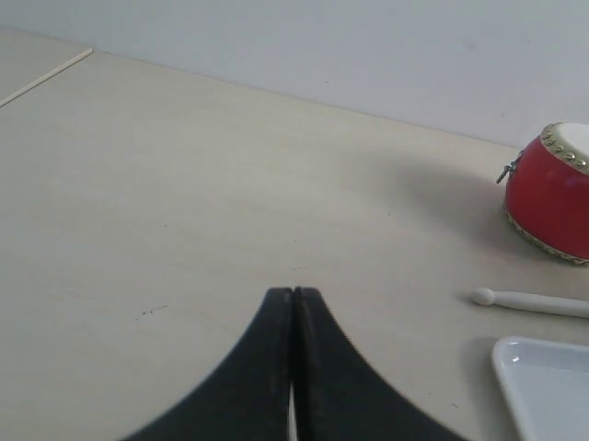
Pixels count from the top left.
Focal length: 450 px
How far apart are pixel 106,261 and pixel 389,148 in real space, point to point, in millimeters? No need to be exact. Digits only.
394
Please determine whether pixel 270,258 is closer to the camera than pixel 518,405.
no
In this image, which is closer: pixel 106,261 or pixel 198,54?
pixel 106,261
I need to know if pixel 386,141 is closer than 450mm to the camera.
no
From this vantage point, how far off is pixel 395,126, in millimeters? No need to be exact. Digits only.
673
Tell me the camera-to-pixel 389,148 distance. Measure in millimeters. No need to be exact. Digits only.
610
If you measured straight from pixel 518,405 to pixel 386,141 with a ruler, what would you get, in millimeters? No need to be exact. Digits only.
389
